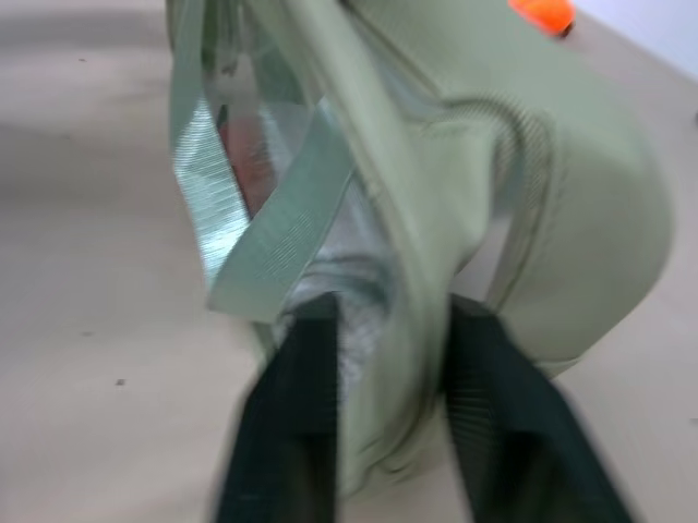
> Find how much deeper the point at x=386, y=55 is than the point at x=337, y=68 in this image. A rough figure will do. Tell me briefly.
The point at x=386, y=55 is 0.03m farther back.
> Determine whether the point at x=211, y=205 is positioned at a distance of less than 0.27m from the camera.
yes
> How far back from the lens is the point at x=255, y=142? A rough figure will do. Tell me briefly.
It's roughly 0.19m from the lens.
